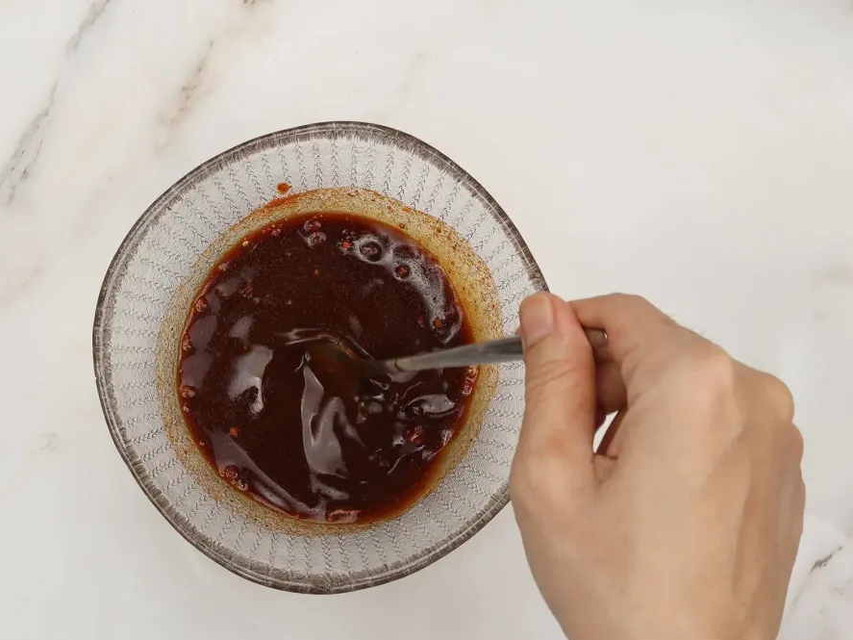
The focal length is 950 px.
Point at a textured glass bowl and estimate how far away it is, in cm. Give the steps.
Position in the image: (151, 355)
Endpoints: (288, 131), (313, 592)
Span in the image = sqrt((313 - 288)^2 + (592 - 131)^2) = 462 px
True span: about 13.9 cm
Depth = focal length * true span / span in the image = 950 * 13.9 / 462 = 28.6 cm
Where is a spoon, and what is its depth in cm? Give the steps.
Position in the image: (424, 361)
Endpoints: (312, 365), (607, 342)
Span in the image = sqrt((607 - 312)^2 + (365 - 342)^2) = 296 px
True span: about 8.7 cm
Depth = focal length * true span / span in the image = 950 * 8.7 / 296 = 27.9 cm
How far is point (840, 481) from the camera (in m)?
0.325
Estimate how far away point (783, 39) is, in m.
0.335
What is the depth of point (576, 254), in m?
0.324
